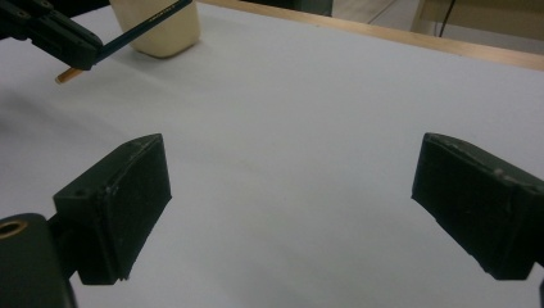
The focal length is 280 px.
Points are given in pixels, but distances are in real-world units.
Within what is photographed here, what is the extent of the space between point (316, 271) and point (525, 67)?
403mm

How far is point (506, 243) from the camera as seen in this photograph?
0.065 m

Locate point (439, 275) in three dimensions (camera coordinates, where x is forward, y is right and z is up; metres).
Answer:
(0.163, 0.099, -0.072)

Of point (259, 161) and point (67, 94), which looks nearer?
point (259, 161)

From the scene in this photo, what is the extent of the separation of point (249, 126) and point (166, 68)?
0.539 ft

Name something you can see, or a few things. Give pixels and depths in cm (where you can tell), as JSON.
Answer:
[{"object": "cup", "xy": [161, 32], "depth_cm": 34.4}, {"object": "pencil", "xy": [144, 25]}]

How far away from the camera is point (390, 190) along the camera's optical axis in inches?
8.22

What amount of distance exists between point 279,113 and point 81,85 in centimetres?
24.4

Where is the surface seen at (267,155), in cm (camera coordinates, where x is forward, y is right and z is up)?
(23.9, -0.3, -0.2)

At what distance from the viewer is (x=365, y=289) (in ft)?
0.524

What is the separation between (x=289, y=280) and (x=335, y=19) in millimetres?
480

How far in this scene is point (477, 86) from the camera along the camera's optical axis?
0.303m

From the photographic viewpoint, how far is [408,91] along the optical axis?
30.0 centimetres

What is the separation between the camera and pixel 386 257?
6.79 inches

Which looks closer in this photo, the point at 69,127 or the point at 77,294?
the point at 77,294

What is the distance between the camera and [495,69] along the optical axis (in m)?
0.327

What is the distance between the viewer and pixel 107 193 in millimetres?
61
